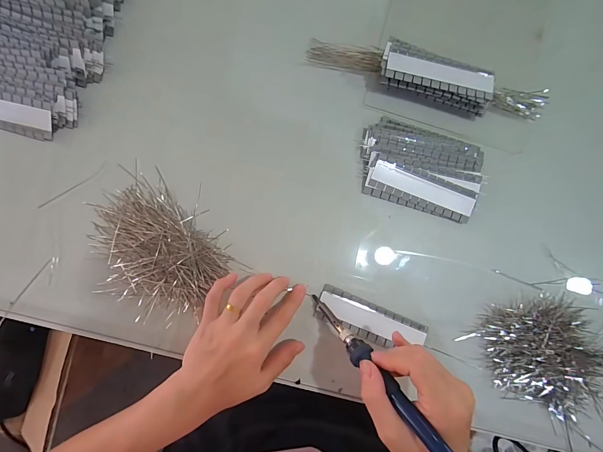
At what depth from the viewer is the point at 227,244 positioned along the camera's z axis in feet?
1.16

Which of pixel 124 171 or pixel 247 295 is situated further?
pixel 124 171

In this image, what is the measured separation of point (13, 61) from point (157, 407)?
393mm

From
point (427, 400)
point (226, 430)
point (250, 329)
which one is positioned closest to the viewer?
point (427, 400)

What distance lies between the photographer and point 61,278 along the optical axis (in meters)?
0.34

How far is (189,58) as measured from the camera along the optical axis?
38.9 centimetres

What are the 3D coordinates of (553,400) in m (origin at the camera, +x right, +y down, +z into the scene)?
(0.288, 0.200, 0.363)

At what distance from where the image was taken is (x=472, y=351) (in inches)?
14.39

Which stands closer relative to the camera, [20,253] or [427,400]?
[427,400]

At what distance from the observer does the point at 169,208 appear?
352 mm

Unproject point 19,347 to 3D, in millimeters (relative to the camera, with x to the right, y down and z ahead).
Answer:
(-510, 220, 575)

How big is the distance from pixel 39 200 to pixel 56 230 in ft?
0.13

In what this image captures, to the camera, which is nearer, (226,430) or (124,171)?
(124,171)

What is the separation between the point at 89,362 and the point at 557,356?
3.029ft

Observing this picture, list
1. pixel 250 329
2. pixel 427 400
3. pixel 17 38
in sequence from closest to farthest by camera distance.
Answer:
pixel 427 400 → pixel 250 329 → pixel 17 38

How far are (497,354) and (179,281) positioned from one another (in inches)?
14.38

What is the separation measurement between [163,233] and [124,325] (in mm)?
105

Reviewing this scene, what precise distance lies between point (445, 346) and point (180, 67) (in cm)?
45.6

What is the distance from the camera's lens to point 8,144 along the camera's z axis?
13.83 inches

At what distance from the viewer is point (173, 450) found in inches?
16.83

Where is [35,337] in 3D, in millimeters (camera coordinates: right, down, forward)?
(-491, 206, 587)

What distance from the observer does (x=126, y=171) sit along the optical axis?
0.36 meters

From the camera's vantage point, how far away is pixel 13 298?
333mm
